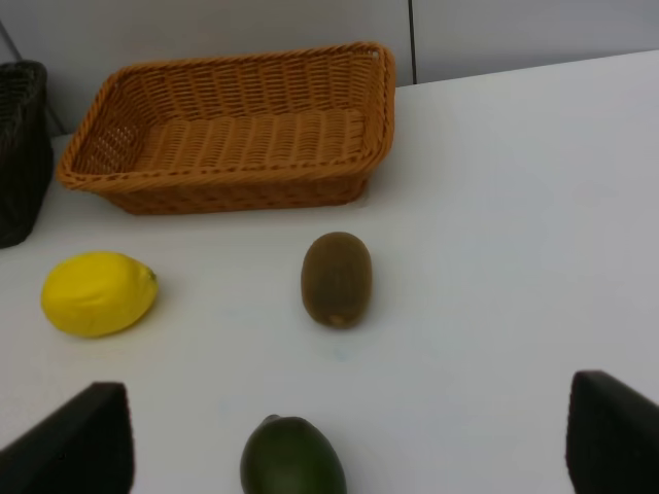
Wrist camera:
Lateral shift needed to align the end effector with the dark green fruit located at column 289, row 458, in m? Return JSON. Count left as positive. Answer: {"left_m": 0.025}
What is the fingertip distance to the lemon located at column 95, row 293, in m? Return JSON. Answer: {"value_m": 0.372}
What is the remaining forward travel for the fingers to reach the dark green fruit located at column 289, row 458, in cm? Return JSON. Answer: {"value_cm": 17.5}
